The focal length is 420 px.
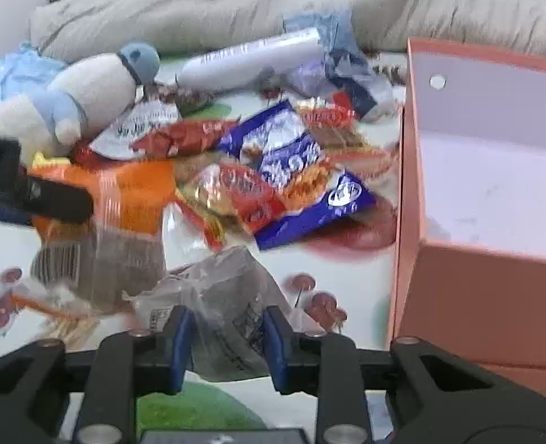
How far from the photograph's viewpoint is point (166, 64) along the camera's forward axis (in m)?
0.726

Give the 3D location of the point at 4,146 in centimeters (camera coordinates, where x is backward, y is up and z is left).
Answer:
(-11.6, 2.5, 8.8)

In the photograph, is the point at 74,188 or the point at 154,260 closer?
the point at 74,188

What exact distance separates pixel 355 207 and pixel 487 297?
185 mm

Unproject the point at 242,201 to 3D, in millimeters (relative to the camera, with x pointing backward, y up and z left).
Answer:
(-370, 18, 27)

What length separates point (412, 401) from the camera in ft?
0.232

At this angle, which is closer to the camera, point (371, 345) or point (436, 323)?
point (436, 323)

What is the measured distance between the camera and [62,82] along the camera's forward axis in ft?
1.487

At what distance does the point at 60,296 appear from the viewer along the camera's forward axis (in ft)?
0.613

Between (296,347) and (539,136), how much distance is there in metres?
0.492

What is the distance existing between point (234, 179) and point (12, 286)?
9.11 inches

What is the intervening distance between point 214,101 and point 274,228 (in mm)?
294

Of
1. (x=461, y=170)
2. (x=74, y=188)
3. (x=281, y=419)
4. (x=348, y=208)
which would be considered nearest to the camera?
(x=74, y=188)

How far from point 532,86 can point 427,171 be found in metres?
0.177

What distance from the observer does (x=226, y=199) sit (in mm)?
375

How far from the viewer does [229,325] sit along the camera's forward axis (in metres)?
0.129

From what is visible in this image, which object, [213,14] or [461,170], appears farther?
[213,14]

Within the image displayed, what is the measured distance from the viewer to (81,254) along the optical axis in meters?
0.192

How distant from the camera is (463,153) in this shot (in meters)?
0.448

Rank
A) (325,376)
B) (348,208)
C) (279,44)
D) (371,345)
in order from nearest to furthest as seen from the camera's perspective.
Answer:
1. (325,376)
2. (371,345)
3. (348,208)
4. (279,44)

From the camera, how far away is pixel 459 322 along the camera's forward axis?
20.5 centimetres

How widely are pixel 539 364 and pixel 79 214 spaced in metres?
0.270

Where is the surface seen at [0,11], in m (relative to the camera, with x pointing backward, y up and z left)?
(-1.302, 0.884, 1.100)
